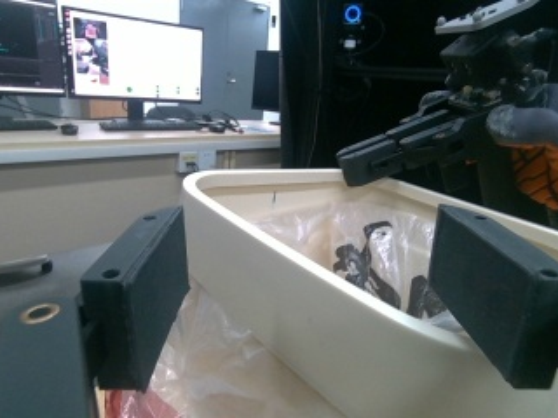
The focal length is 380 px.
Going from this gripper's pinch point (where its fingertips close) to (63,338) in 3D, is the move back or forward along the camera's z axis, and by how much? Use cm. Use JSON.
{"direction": "back", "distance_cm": 5.8}

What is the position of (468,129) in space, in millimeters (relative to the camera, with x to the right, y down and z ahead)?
(123, -51, 247)

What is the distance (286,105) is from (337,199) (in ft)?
4.145

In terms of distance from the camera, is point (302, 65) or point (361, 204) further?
point (302, 65)

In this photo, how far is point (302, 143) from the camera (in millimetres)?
1548

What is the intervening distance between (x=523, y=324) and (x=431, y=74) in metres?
1.311

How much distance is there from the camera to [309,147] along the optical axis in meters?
1.536

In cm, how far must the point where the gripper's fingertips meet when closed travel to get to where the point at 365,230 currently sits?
16.5

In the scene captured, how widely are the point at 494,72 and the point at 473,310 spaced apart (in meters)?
0.234

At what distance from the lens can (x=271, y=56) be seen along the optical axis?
2182 millimetres

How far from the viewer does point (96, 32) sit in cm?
153.7

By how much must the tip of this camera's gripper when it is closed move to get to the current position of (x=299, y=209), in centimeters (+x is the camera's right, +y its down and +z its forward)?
(0.7, -0.7, 15.6)

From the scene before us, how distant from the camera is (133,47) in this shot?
5.363ft

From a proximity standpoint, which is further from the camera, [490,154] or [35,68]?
[35,68]

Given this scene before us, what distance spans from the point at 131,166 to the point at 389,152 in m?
1.328

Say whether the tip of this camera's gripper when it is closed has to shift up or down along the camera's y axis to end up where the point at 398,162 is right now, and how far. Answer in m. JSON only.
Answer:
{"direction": "up", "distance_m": 0.040}

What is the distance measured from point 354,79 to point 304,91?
0.205 metres

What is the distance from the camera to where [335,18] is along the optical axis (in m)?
1.399

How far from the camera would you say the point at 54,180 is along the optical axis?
1272mm

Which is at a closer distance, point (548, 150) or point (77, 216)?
point (548, 150)

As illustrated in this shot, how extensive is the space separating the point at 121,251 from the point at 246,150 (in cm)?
169.9

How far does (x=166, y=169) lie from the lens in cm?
152.1

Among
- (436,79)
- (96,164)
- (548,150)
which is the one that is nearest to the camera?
(548,150)

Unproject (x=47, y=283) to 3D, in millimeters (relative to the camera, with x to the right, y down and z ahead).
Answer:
(-1063, 341, 1710)

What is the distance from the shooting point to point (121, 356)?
6.8 centimetres

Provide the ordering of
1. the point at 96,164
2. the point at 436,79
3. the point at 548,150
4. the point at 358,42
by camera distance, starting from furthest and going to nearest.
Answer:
1. the point at 358,42
2. the point at 96,164
3. the point at 436,79
4. the point at 548,150

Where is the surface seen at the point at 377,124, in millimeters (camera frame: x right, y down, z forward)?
(382, -329, 1480)
